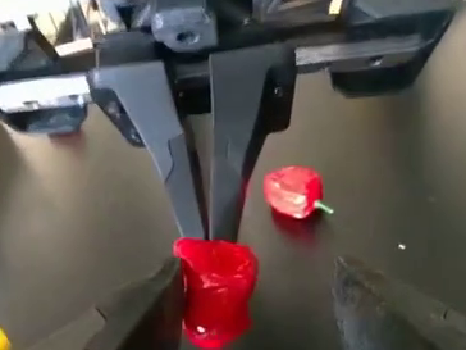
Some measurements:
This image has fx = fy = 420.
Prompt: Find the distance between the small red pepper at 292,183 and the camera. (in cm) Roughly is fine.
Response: 25

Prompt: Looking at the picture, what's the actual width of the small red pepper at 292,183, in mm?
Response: 34

